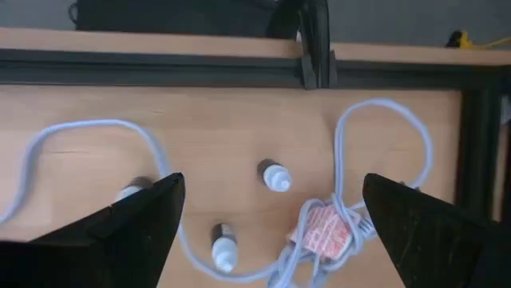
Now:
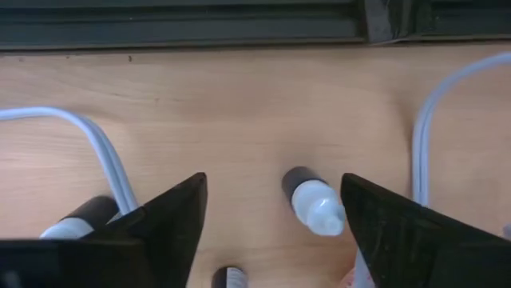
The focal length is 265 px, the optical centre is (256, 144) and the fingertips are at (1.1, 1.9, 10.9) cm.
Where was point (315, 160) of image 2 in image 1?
[277, 154]
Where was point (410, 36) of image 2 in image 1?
[329, 86]
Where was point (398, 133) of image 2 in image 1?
[326, 139]
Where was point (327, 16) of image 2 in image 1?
[283, 72]
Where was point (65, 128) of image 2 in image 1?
[123, 132]
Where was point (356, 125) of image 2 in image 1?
[301, 134]
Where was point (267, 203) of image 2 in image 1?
[248, 181]
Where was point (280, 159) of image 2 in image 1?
[256, 154]
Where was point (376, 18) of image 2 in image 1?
[309, 77]
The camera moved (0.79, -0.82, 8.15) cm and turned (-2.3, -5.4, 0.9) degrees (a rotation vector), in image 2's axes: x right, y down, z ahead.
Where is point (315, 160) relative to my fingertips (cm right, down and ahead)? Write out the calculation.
Match in image 1: (277, 154)
Lens distortion: small
With the camera's turn undone = (277, 154) rotated by (2.3, 5.4, -0.9) degrees = (302, 143)
Shift in y = 143 - 160 = -17 px
Pixels from centre = 143 - 144 = -1 px
Depth = (focal length * move down - pixels from centre * move ahead) / shift = (265 * (-0.82) - (-1) * 8.15) / (-17) = (-217.3 - (-8.15)) / (-17) = -209.15 / (-17) = 12.3 cm
Right of the camera = (x - centre x) * depth / focal length = (315 - 256) * 12.3 / 265 = 2.7 cm
Down from the camera = (y - centre y) * depth / focal length = (160 - 144) * 12.3 / 265 = 0.7 cm
From the fingertips = (right, down, depth) - fingertips = (2.7, 0.7, 12.3) - (1.1, 1.9, 10.9) = (1.6, -1.2, 1.4) cm
Between the fingers? no
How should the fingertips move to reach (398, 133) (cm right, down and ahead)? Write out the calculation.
Match in image 1: (326, 139)
Lens distortion: small
With the camera's turn undone = (326, 139) rotated by (2.3, 5.4, -0.9) degrees = (353, 127)
Shift in x = 353 - 398 = -45 px
Pixels from centre = 353 - 256 = 97 px
Depth = (focal length * move right - pixels from centre * move ahead) / shift = (265 * 0.79 - 97 * 8.15) / (-45) = (209.35 - 790.55) / (-45) = -581.2 / (-45) = 12.9 cm
Right of the camera = (x - centre x) * depth / focal length = (398 - 256) * 12.9 / 265 = 6.9 cm
Down from the camera = (y - centre y) * depth / focal length = (133 - 144) * 12.9 / 265 = -0.5 cm
From the fingertips = (right, down, depth) - fingertips = (6.9, -0.5, 12.9) - (1.1, 1.9, 10.9) = (5.8, -2.4, 2.0) cm
Between the fingers? no
